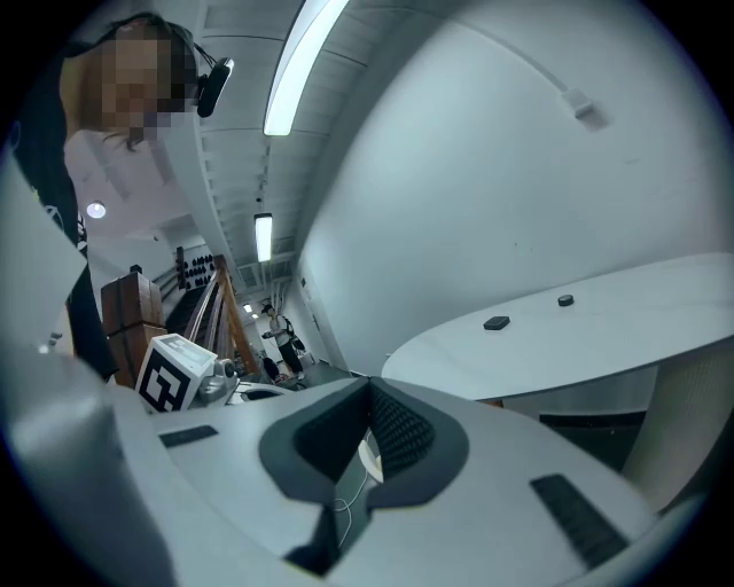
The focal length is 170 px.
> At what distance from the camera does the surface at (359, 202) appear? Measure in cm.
132.2 cm
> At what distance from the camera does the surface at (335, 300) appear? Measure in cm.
230.8 cm
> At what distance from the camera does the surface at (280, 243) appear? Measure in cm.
305.1 cm
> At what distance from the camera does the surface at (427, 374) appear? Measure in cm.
42.3 cm
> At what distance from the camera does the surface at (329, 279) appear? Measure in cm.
224.7 cm
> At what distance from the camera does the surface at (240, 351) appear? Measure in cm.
195.4 cm
